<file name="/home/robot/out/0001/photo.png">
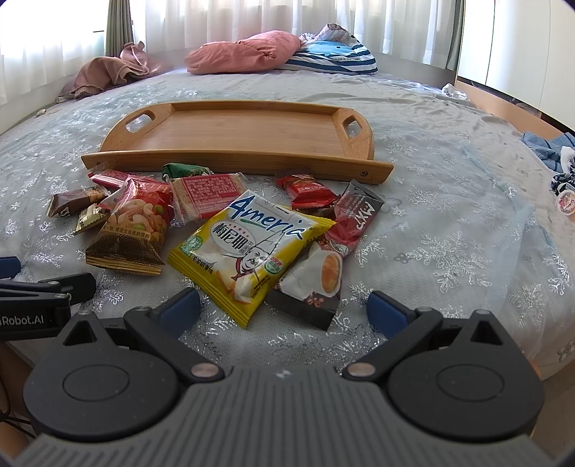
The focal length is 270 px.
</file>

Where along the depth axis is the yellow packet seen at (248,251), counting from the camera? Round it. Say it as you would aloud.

Sixteen centimetres.

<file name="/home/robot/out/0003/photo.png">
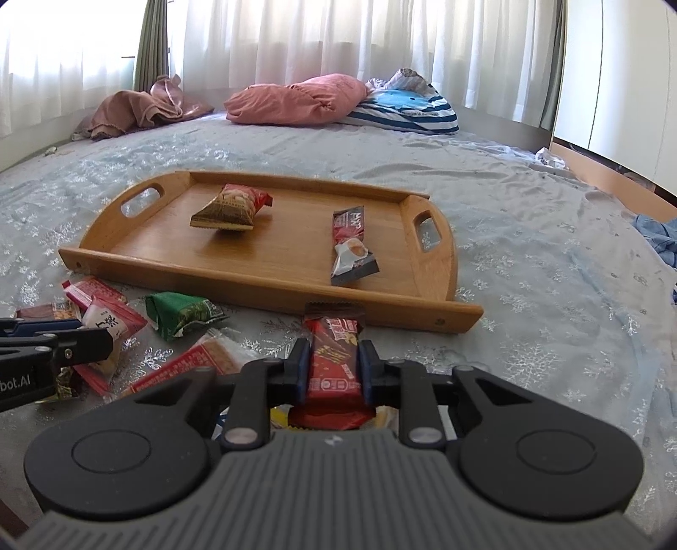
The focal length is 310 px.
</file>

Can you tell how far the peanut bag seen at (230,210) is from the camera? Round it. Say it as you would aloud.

Twenty-nine centimetres.

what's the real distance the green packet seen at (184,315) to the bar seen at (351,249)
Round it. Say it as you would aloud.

Fourteen centimetres.

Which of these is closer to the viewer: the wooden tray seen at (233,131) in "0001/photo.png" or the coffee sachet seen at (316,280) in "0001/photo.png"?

The coffee sachet.

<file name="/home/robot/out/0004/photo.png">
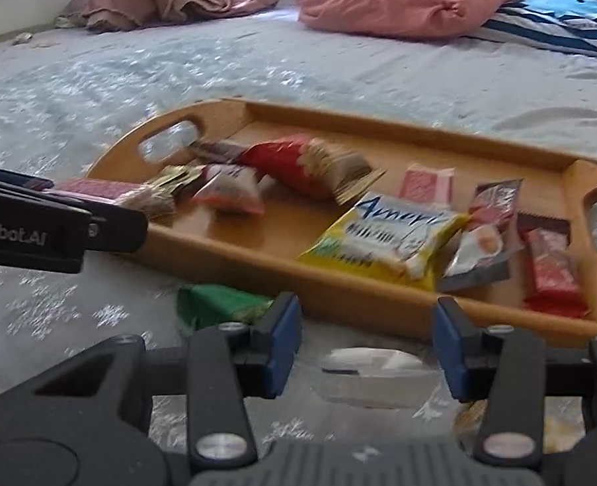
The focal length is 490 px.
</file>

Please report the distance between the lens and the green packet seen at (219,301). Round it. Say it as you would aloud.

Twenty-one centimetres.

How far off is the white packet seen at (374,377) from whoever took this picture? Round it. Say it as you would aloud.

Thirteen centimetres.

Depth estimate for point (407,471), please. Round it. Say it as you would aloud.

Five centimetres.

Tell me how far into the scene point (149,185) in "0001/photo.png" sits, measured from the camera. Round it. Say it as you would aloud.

Nineteen centimetres.

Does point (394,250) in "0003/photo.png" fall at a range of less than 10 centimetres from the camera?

No.

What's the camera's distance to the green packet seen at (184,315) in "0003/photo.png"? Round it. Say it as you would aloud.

Eighteen centimetres.

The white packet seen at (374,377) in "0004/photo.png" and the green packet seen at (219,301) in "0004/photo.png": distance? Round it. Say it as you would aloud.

Ten centimetres.

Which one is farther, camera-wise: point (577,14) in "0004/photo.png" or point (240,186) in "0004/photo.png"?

Point (577,14) in "0004/photo.png".

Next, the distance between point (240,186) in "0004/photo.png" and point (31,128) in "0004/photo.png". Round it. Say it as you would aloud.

Thirty-three centimetres.

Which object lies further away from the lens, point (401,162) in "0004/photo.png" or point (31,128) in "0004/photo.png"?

Point (31,128) in "0004/photo.png".

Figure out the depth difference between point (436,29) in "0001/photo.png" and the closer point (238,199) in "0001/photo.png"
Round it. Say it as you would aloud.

Ninety-nine centimetres.

